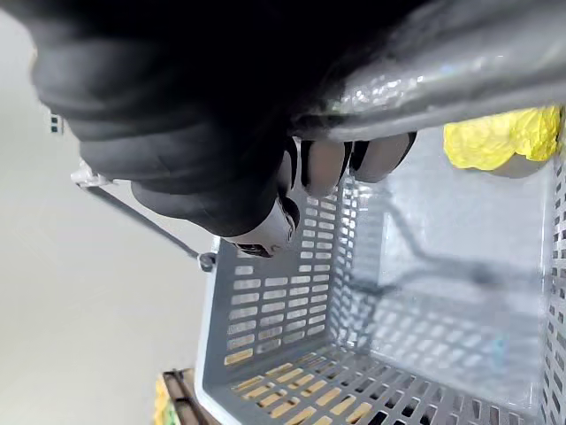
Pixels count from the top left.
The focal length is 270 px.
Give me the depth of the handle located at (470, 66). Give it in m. 0.049 m.
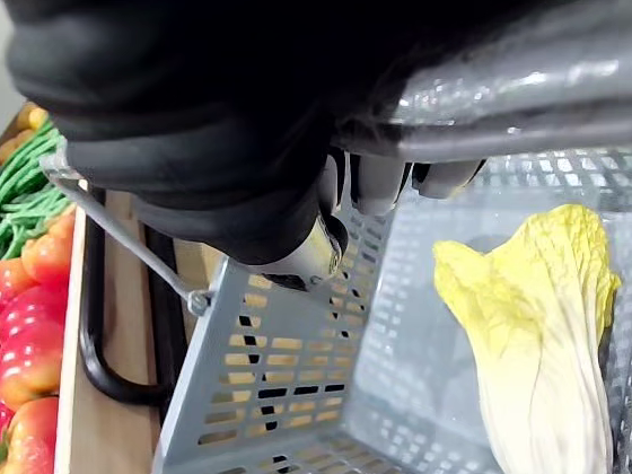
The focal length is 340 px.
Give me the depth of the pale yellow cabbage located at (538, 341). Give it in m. 0.223 m.
